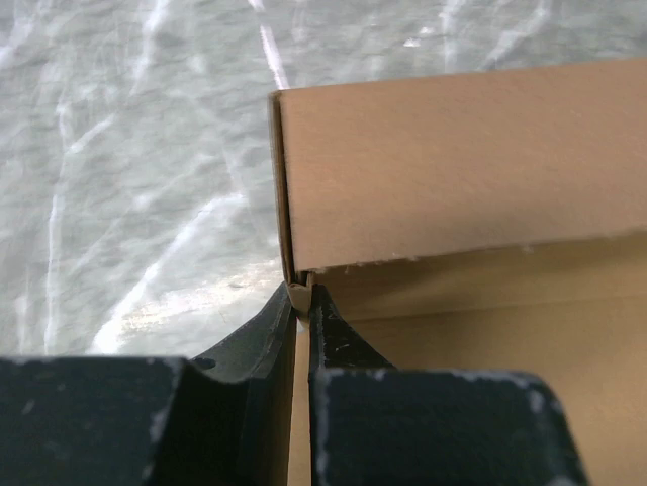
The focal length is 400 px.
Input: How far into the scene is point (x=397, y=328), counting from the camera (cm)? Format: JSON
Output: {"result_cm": 18.2}
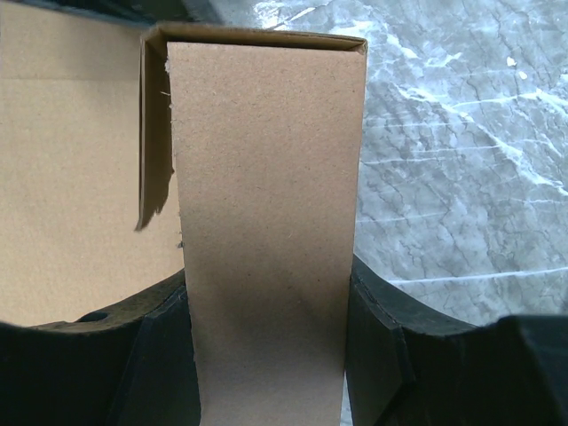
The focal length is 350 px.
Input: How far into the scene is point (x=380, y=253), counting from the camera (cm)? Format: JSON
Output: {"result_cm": 21.0}
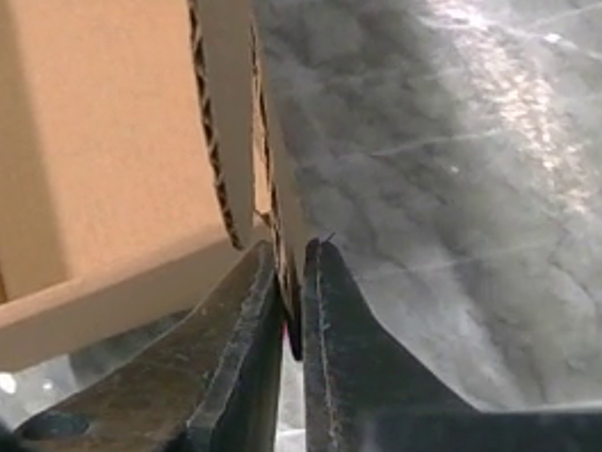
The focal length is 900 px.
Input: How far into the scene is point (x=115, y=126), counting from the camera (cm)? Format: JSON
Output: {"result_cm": 28.1}
